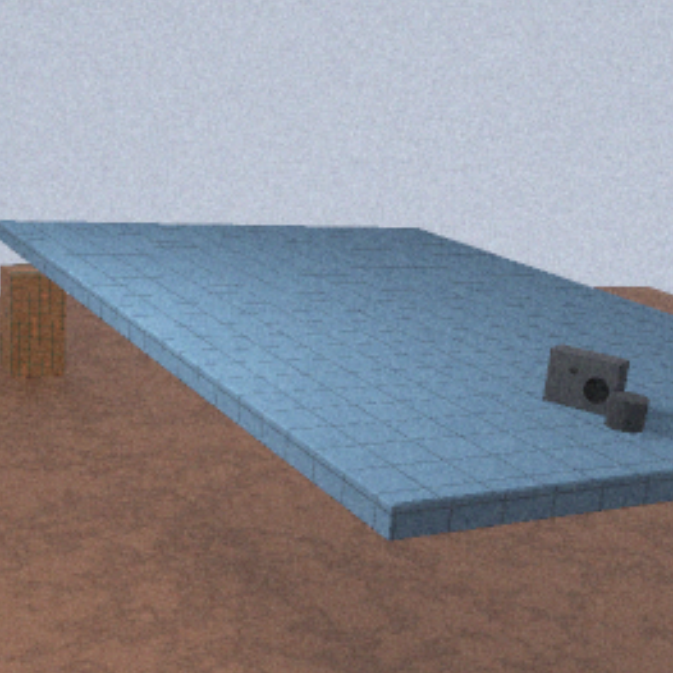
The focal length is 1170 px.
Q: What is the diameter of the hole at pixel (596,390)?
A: 2.6 cm
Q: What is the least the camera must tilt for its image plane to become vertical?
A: 14°
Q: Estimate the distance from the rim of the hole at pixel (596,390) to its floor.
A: 2.3 cm
